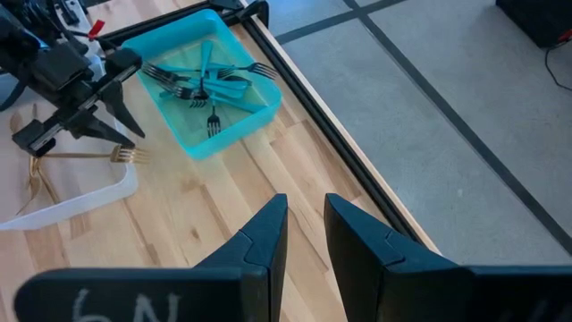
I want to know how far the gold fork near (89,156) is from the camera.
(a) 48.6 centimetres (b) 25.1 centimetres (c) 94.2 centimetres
a
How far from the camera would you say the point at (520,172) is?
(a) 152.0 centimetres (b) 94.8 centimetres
a
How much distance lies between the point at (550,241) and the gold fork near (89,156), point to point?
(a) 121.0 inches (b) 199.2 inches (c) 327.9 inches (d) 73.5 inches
d
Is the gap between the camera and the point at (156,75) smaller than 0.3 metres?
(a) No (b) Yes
a
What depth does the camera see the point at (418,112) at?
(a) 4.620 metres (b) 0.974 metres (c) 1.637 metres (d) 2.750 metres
c
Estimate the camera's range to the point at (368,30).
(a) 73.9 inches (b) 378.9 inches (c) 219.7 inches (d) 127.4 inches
a
